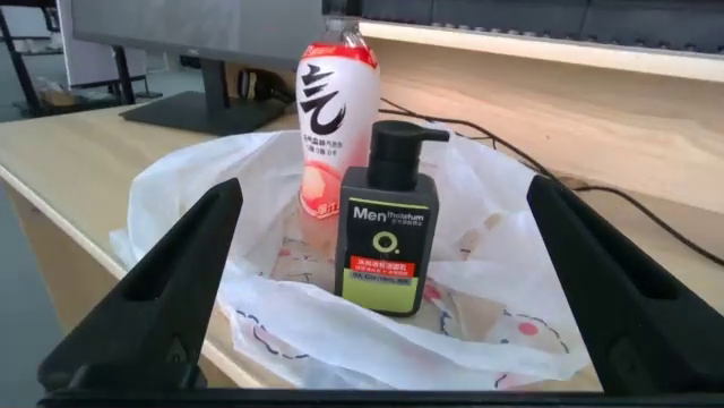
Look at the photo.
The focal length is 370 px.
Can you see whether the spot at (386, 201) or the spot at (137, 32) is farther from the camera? the spot at (137, 32)
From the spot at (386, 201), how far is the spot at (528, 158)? 0.424 metres
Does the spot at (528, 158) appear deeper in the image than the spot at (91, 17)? no
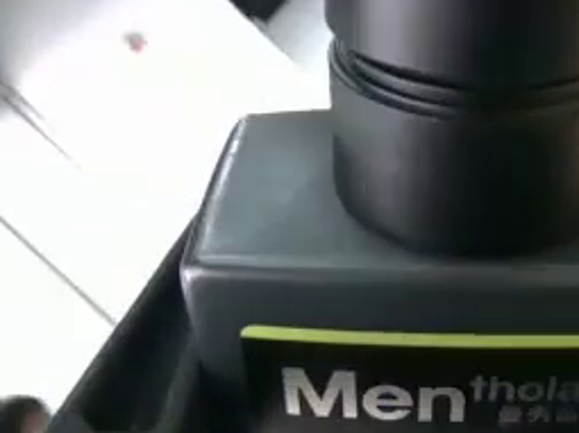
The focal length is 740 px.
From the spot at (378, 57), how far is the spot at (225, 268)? 0.028 metres
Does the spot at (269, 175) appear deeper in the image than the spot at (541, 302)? yes
